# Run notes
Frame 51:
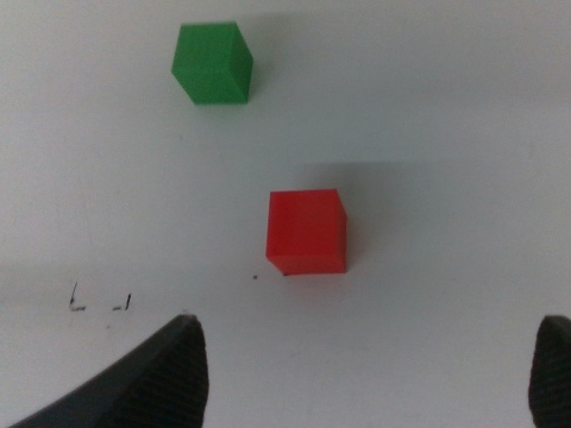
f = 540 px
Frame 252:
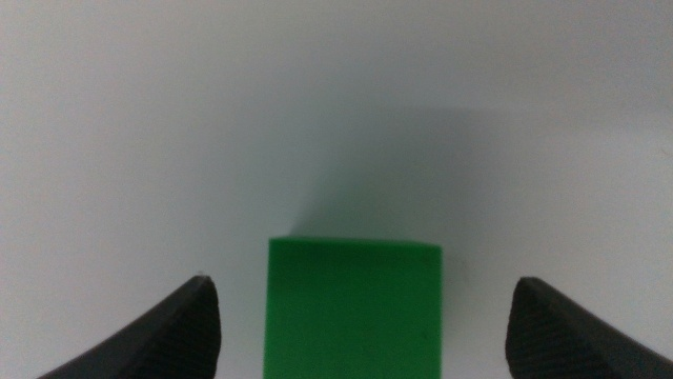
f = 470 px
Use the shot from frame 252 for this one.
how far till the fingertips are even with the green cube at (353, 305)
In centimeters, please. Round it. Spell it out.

Two centimetres

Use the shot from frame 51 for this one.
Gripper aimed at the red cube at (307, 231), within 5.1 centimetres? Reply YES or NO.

NO

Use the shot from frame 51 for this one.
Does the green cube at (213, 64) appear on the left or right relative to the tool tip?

Left

